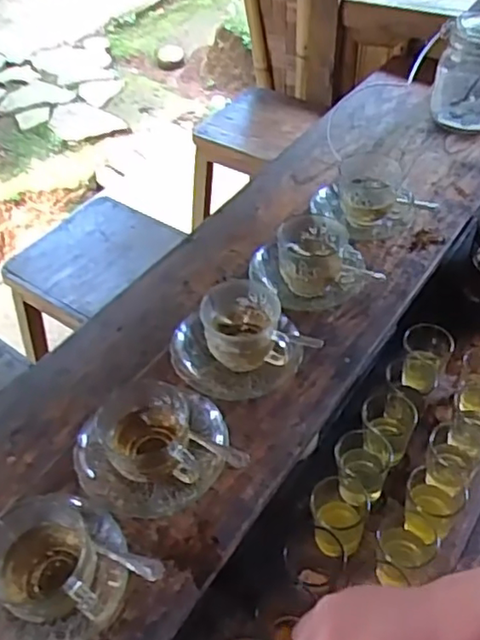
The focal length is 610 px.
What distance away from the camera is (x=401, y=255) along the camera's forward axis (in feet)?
2.506

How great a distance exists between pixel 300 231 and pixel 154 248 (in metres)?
0.503

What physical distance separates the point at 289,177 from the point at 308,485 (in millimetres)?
617

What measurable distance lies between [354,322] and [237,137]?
859 mm

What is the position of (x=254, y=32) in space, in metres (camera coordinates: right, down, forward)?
(0.035, -0.723, 1.545)

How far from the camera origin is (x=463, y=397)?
0.749 m

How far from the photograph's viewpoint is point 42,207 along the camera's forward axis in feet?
8.138

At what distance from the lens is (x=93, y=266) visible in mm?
1164

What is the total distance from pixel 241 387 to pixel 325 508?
168mm

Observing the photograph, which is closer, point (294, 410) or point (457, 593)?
point (457, 593)

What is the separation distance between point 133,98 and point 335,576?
256.6 cm

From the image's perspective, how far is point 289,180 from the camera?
1130 millimetres

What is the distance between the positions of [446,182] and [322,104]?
81.2 centimetres

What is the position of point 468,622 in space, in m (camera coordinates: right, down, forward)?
(0.162, 0.214, 0.428)

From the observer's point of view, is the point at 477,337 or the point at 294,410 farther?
the point at 477,337

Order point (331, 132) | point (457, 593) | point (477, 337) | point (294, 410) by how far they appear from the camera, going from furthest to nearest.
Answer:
1. point (331, 132)
2. point (477, 337)
3. point (294, 410)
4. point (457, 593)

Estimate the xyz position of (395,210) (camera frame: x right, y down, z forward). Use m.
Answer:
(0.200, -0.141, 0.785)

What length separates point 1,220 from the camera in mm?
2457

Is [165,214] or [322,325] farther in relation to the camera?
[165,214]

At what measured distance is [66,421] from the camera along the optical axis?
2.593 feet

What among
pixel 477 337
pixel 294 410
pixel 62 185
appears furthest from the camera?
pixel 62 185

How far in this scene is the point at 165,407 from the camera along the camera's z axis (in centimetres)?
57.4

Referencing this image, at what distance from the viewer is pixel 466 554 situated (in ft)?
2.126
